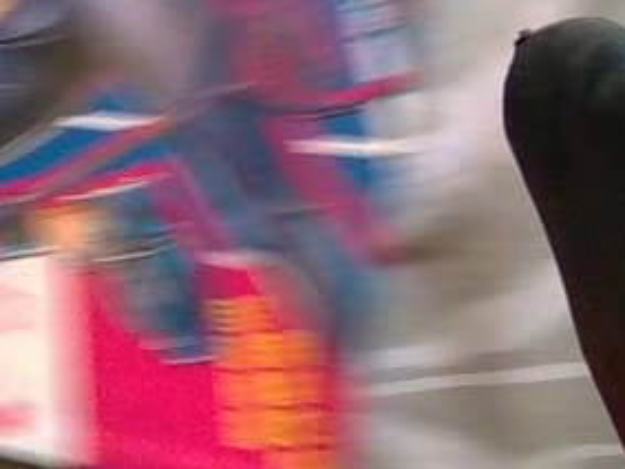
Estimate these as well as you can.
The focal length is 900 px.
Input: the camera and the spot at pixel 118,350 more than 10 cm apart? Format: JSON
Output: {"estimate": true}
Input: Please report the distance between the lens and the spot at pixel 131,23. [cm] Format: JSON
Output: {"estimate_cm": 19.6}
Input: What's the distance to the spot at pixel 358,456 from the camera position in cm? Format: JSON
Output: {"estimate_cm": 17.7}
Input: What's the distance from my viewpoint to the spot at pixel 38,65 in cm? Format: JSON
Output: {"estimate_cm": 19.5}
